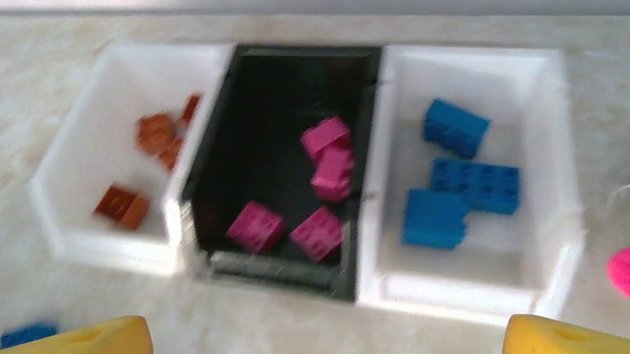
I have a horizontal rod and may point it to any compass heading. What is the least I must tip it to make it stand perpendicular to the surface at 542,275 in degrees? ~5°.
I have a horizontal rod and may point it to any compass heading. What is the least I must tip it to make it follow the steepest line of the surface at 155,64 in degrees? ~87°.
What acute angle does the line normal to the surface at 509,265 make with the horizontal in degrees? ~85°.
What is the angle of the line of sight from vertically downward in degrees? ~30°.
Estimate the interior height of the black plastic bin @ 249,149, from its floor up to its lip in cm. ~7.5 cm.
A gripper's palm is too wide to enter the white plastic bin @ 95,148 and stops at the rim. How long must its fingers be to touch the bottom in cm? ~7.6 cm.
